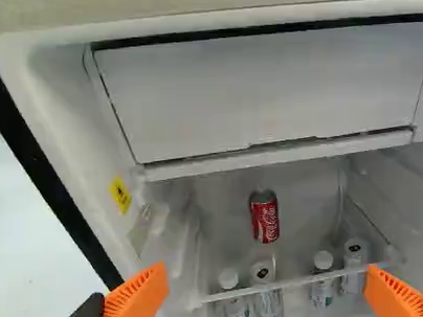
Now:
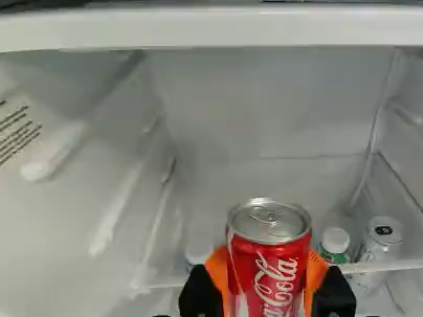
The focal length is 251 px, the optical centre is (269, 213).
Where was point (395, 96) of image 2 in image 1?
[348, 157]
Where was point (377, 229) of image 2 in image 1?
[350, 248]
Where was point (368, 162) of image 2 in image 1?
[341, 203]
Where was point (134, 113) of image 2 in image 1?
[181, 192]
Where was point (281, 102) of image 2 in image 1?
[272, 170]
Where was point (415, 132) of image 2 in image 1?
[364, 180]
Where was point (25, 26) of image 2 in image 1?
[169, 172]
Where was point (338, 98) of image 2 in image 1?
[311, 163]
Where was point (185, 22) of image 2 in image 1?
[233, 163]
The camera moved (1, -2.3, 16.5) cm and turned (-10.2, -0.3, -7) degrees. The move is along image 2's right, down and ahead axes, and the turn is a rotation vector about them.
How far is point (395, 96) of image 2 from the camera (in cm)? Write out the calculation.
Same point in image 1: (348, 157)
Lens distortion: small
With the camera's turn undone = (348, 157) rotated by (10.2, 0.3, 7) degrees = (363, 119)
Parallax in x = 363 - 395 = -32 px
Pixels from centre = 363 - 269 = 94 px
Depth = (focal length * move right - pixels from centre * move ahead) / parallax = (251 * 1 - 94 * 16.5) / (-32) = (251 - 1551) / (-32) = -1300 / (-32) = 40.6 cm
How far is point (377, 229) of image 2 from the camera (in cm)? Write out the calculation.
Same point in image 1: (350, 248)
Lens distortion: small
With the camera's turn undone = (350, 248) rotated by (10.2, 0.3, 7) degrees = (348, 213)
Parallax in x = 348 - 377 = -29 px
Pixels from centre = 348 - 269 = 79 px
Depth = (focal length * move right - pixels from centre * move ahead) / parallax = (251 * 1 - 79 * 16.5) / (-29) = (251 - 1303.5) / (-29) = -1052.5 / (-29) = 36.3 cm
